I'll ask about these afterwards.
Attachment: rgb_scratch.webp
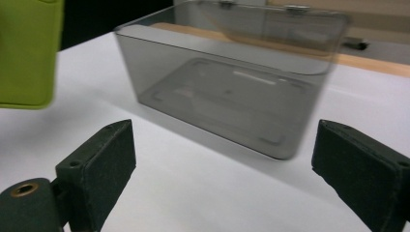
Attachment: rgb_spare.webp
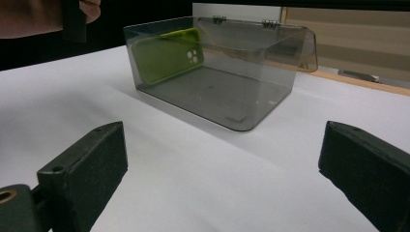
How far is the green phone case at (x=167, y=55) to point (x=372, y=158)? 248 millimetres
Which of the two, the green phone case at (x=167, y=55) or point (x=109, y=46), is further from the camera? point (x=109, y=46)
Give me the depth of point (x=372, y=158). 69 millimetres
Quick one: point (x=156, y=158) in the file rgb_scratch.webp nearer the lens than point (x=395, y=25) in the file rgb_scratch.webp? yes
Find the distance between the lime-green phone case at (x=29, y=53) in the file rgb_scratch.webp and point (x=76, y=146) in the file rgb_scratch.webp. 106 millimetres
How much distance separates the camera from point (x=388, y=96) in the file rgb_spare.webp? 327 millimetres
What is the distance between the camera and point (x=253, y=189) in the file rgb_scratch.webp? 189 millimetres
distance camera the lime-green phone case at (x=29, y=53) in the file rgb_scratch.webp 207 millimetres
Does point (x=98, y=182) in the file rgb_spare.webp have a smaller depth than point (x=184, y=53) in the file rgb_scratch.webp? yes
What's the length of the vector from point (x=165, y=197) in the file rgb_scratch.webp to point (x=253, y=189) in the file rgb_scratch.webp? 80 millimetres
